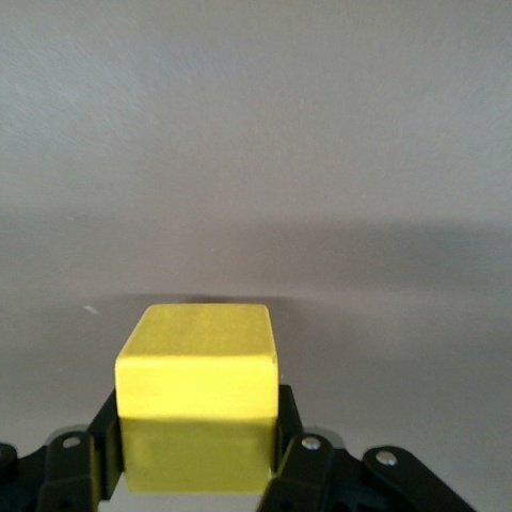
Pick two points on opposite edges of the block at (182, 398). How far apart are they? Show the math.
Physical size: about 4.9 cm
Opposite edges: (117, 398), (277, 398)
Size in the image = 277 - 117 = 160 px
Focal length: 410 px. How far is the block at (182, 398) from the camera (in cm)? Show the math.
Depth = focal length * physical size / size in the image = 410 * 4.9 / 160 = 12.6 cm
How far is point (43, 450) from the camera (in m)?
0.113
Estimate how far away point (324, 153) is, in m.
0.187
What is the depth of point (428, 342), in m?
0.204
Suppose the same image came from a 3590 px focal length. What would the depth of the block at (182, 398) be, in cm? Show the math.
Depth = focal length * physical size / size in the image = 3590 * 4.9 / 160 = 109.9 cm
